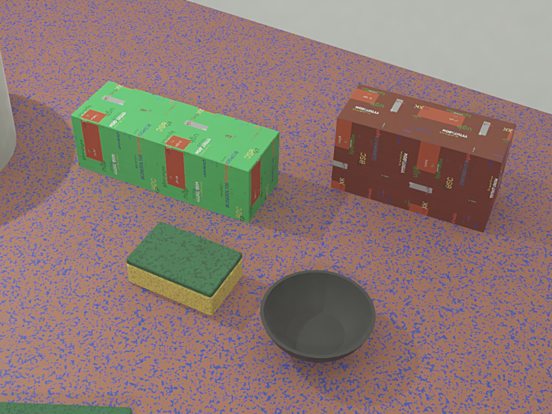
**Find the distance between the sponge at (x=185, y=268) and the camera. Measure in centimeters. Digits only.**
75.4

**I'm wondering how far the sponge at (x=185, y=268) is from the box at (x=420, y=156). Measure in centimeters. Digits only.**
25.0

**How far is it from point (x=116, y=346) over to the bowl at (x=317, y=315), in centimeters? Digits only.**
17.7

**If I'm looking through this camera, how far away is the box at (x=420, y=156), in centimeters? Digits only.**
81.5

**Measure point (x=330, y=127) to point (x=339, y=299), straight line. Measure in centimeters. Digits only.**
27.6

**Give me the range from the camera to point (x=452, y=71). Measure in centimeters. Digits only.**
234.7

